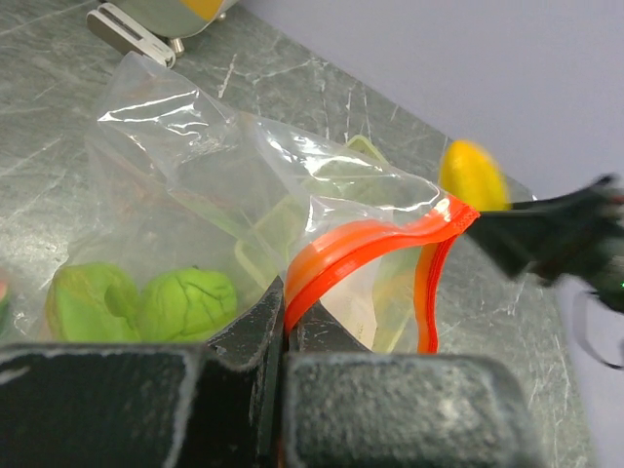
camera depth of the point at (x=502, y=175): 94 cm
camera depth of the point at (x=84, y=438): 3 cm
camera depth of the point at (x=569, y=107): 75 cm
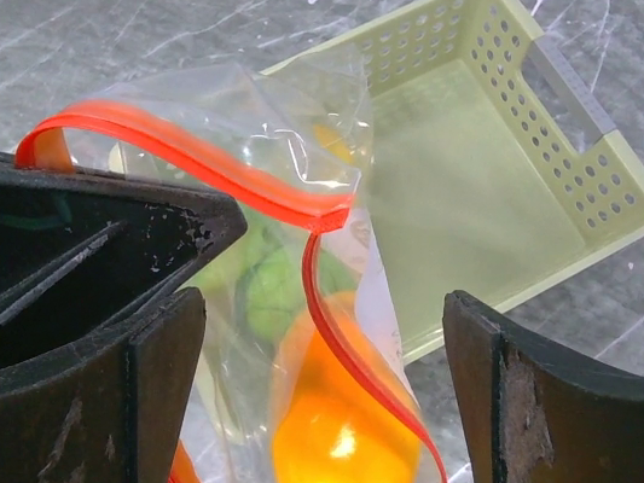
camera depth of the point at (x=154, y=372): 11 cm
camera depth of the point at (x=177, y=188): 14 cm
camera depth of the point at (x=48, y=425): 7 cm
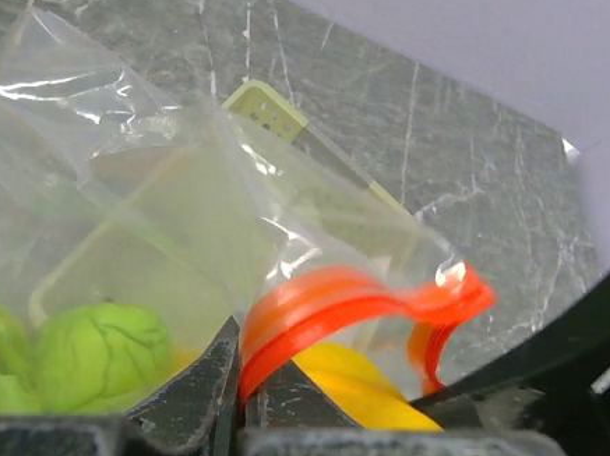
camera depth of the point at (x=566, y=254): 81 cm
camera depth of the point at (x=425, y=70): 82 cm
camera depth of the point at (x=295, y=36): 69 cm
